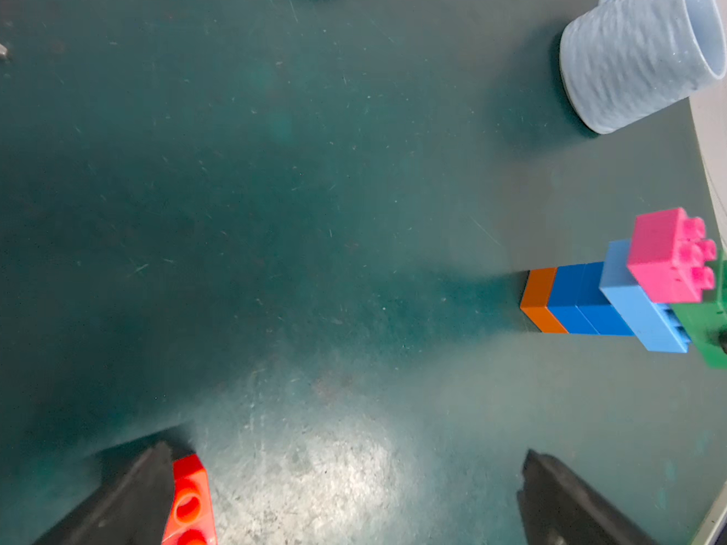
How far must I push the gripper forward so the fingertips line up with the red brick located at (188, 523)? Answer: Around 0.010 meters forward.
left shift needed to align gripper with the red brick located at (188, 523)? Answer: Yes
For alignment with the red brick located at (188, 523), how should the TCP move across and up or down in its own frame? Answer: The gripper should go 0.052 meters left and 0.036 meters down.
